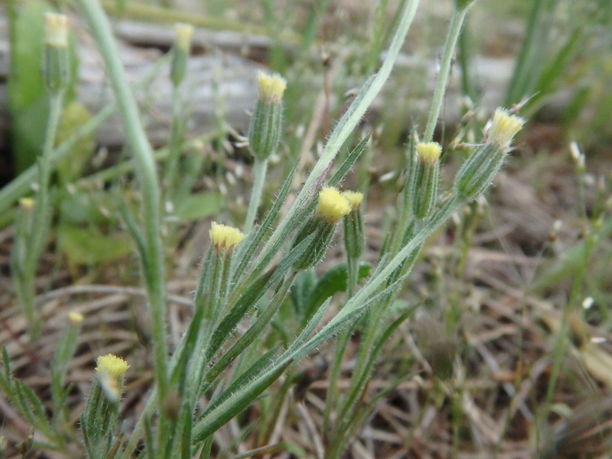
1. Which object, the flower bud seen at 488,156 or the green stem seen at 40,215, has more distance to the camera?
the green stem
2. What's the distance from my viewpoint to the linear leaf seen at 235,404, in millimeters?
83 mm
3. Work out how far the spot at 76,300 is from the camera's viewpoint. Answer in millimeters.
150 mm
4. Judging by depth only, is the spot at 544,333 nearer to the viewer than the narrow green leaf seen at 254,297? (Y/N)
N
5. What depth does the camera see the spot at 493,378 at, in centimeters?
14.6 cm
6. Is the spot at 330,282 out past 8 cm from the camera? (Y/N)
Y
